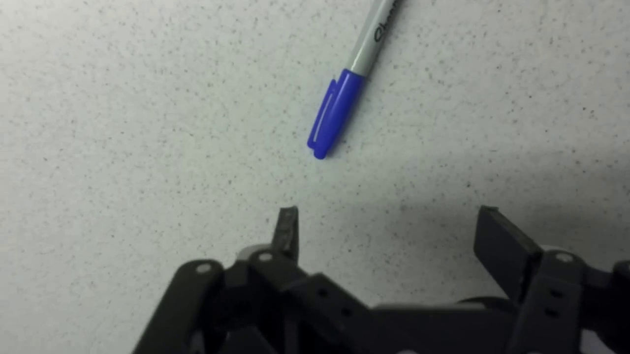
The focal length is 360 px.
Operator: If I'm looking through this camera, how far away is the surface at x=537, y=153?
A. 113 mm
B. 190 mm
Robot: B
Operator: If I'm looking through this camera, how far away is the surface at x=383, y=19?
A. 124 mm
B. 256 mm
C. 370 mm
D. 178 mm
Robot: D
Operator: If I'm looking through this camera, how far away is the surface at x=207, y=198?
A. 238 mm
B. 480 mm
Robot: A
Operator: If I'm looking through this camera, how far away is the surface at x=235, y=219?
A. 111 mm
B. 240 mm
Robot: B
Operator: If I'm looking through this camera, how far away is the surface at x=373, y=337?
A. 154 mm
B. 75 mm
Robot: B
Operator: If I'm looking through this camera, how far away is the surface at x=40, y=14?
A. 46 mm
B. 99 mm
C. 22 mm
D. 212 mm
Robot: D
